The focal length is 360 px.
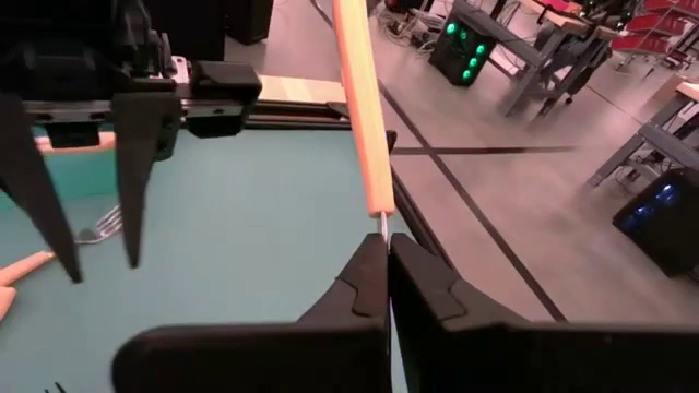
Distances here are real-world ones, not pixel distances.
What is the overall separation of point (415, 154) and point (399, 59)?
5.019 feet

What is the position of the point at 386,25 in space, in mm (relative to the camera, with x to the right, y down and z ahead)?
(423, -1902, 3966)

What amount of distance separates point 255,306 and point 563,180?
2858 mm

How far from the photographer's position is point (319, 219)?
48.7 cm

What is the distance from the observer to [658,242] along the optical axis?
7.274 ft

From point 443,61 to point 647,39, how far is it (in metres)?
3.88

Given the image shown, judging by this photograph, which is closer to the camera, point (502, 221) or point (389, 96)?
point (502, 221)

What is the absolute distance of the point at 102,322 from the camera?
319mm

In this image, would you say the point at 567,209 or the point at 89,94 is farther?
the point at 567,209

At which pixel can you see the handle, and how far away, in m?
[360,98], 0.111 m

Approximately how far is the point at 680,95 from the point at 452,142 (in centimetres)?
141.4

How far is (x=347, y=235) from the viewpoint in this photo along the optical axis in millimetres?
483

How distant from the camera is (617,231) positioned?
7.763 feet

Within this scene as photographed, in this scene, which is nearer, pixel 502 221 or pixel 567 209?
pixel 502 221

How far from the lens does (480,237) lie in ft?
6.23

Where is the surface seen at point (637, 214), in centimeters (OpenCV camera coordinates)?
(191.9, 13.6, 232.0)

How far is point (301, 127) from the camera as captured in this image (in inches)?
24.74

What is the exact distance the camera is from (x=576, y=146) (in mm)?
3184
